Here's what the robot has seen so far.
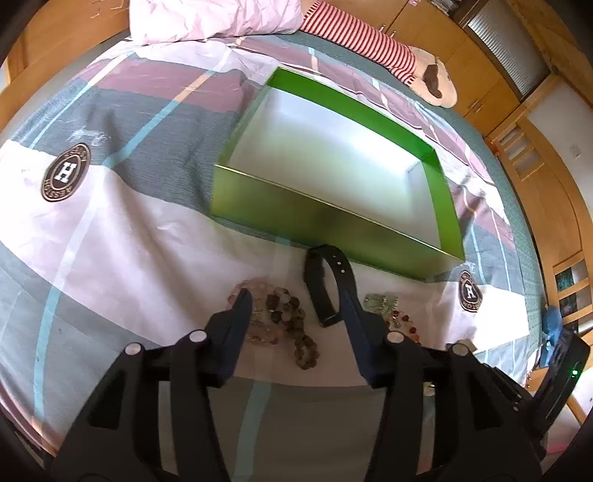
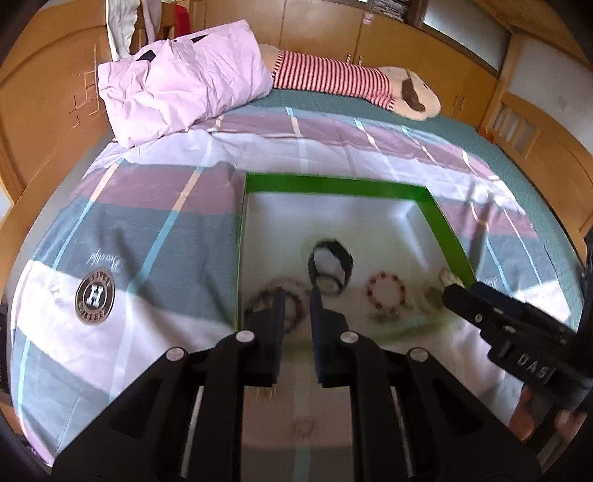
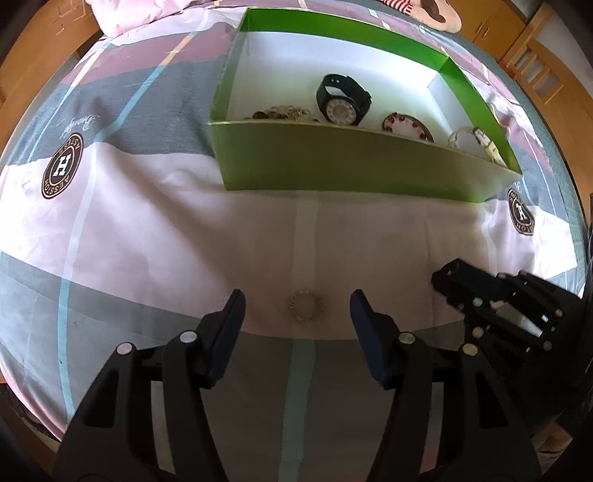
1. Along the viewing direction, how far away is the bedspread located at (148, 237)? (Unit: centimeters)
14.1 cm
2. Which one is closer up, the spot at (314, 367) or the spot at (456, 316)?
the spot at (314, 367)
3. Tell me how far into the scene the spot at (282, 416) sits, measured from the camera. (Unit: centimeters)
12.1 cm
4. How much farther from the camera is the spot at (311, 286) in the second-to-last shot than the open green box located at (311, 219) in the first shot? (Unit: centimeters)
8.0 cm
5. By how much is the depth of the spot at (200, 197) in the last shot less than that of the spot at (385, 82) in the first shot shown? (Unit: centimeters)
46.2 cm
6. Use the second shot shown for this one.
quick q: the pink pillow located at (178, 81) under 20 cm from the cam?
no
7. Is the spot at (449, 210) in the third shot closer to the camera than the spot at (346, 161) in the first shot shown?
yes
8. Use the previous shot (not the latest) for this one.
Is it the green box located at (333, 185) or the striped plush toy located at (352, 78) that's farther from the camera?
the striped plush toy
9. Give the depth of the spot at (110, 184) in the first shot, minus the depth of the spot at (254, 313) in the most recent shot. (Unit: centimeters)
2.4 cm
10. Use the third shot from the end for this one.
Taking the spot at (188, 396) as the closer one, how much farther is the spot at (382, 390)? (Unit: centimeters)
14.1 cm
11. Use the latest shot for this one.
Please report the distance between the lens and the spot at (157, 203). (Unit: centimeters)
14.9 cm
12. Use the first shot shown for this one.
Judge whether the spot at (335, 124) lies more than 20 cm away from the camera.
yes
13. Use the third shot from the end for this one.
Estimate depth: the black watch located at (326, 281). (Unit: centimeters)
21.8 cm
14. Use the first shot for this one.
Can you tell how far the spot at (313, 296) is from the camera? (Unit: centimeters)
20.5 cm
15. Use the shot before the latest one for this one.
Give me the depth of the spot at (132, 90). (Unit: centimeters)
37.8 cm
